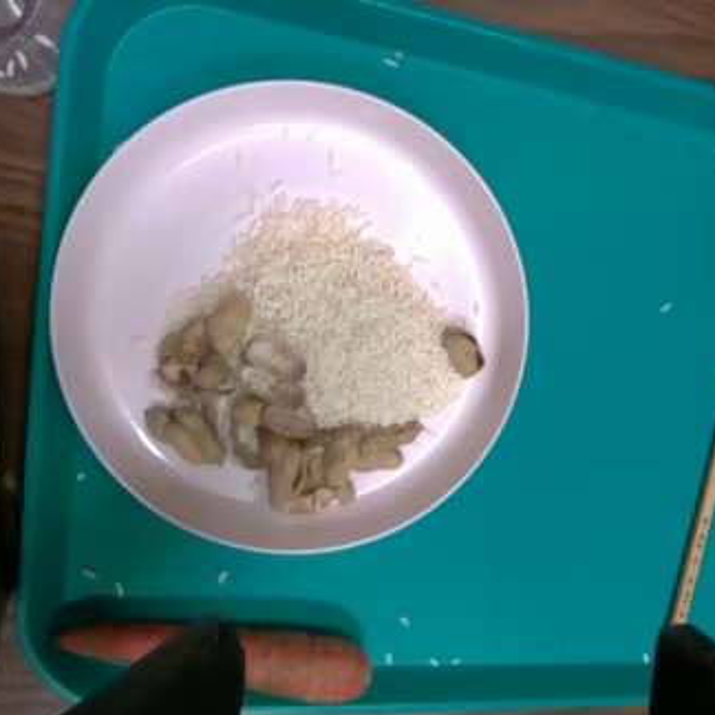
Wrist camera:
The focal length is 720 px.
Prompt: Look at the tray seen at (504,603): is the carrot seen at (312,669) to its left or its right in the photo?
Response: left

Prompt: On the image's horizontal axis, does the tray seen at (504,603) fall left or right of the white plate seen at (303,140)?
Response: right

Prompt: Will the fingertips go beyond the white plate seen at (303,140) if the gripper is pushed forward 12 centimeters? Return a boolean.
Response: false

Prompt: To get the carrot onto the white plate seen at (303,140), is the required image direction down or up?
Response: up

